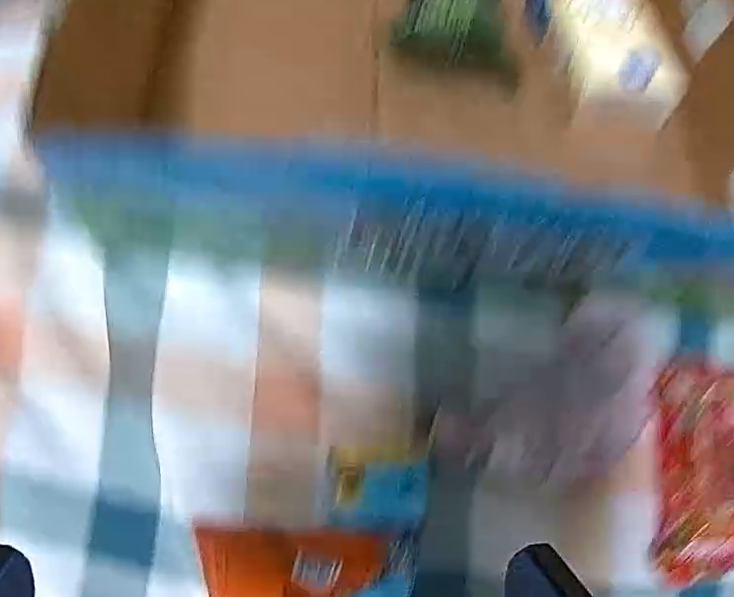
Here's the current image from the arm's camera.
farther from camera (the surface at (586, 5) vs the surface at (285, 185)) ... The surface at (586, 5)
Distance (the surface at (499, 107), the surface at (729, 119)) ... 5.3 inches
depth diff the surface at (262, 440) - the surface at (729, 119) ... -1.6 inches
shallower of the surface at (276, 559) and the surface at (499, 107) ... The surface at (276, 559)
